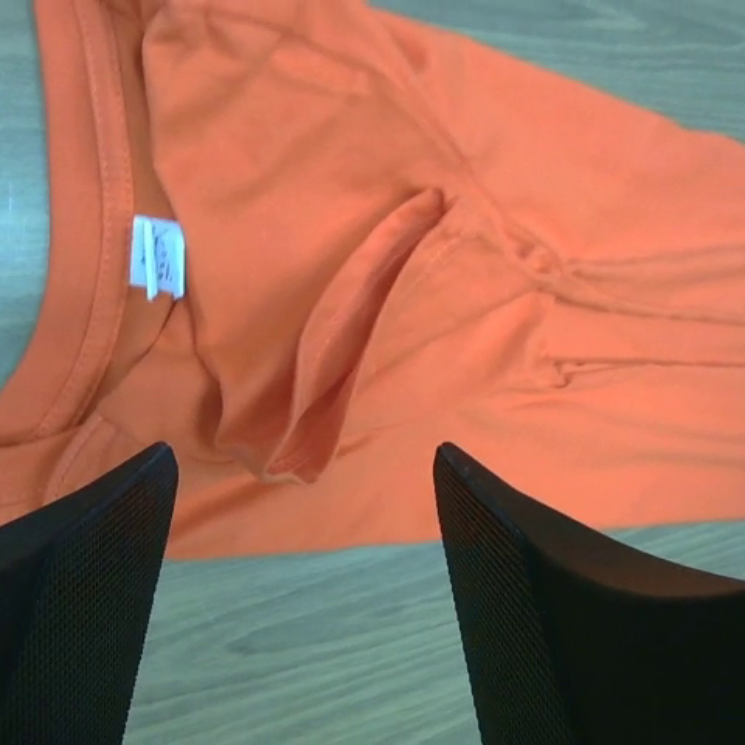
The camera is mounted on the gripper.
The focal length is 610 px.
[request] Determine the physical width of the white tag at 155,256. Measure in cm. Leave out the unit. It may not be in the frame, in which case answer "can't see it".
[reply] 2.0
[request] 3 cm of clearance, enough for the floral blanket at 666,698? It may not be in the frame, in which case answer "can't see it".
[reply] can't see it
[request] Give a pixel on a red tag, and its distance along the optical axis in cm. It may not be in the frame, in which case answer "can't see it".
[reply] can't see it
